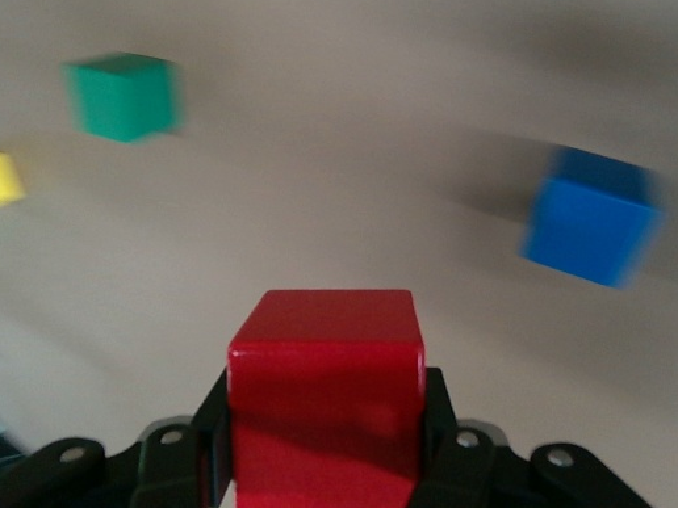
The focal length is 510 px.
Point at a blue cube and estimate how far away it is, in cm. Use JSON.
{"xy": [590, 218], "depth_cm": 24.4}
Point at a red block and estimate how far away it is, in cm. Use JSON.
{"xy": [327, 403], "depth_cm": 13.4}
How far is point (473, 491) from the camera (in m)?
0.093
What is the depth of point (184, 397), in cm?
55.4
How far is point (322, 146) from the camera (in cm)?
34.5
